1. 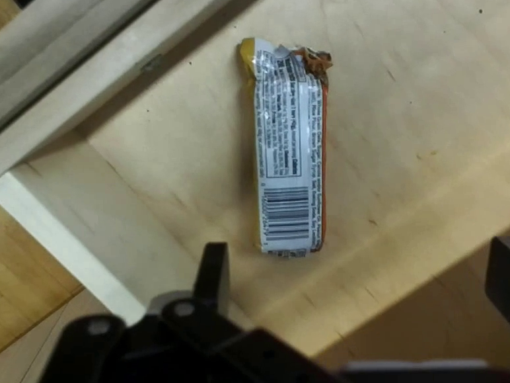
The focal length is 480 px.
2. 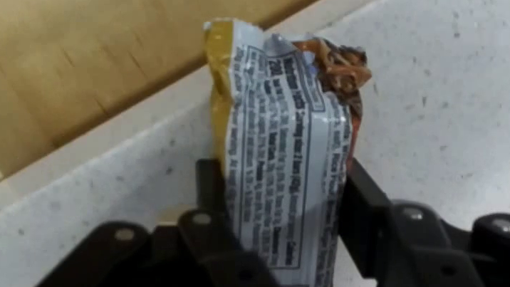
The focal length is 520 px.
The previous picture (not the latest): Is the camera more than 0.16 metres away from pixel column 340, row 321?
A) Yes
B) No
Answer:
A) Yes
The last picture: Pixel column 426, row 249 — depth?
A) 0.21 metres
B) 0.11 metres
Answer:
B) 0.11 metres
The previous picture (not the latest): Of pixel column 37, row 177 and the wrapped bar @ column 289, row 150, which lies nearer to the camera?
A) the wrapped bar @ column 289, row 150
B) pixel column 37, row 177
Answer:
B) pixel column 37, row 177
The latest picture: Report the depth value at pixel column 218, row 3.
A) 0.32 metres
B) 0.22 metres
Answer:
A) 0.32 metres
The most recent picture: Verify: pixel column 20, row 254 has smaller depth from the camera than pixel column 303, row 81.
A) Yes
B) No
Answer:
B) No
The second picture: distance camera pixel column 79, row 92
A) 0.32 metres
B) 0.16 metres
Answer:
A) 0.32 metres
